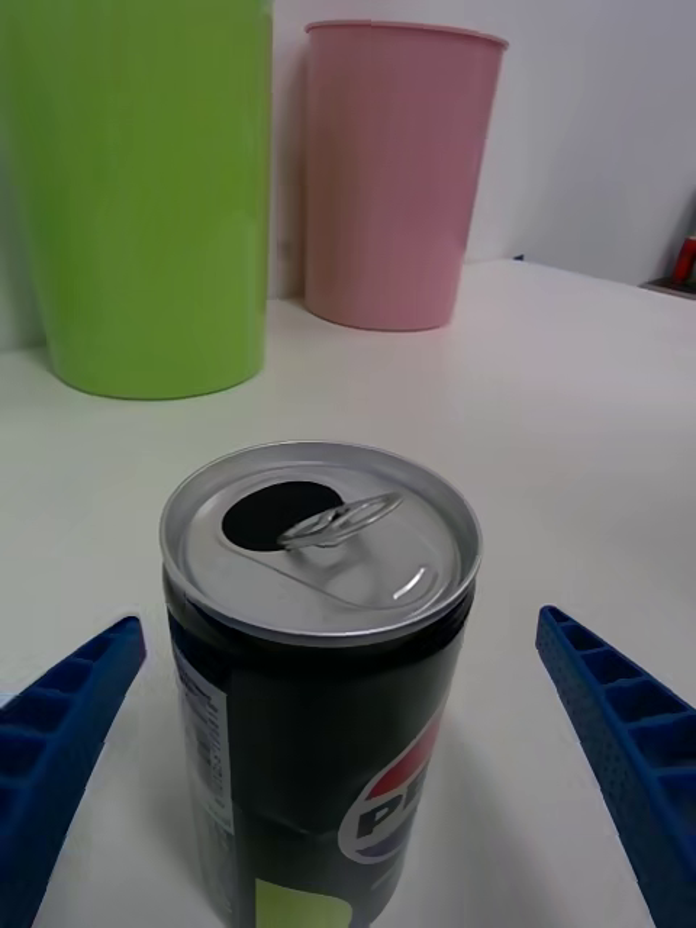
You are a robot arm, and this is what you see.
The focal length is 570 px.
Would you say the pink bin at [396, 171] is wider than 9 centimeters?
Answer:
Yes.
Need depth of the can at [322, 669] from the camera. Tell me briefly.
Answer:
Looking through the camera, the can at [322, 669] is about 7.7 centimeters away.
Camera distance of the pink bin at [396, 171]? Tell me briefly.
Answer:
Looking through the camera, the pink bin at [396, 171] is about 44.6 centimeters away.
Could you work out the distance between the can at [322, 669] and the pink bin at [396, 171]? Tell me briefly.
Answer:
The distance separating the can at [322, 669] and the pink bin at [396, 171] is roughly 45.4 centimeters.
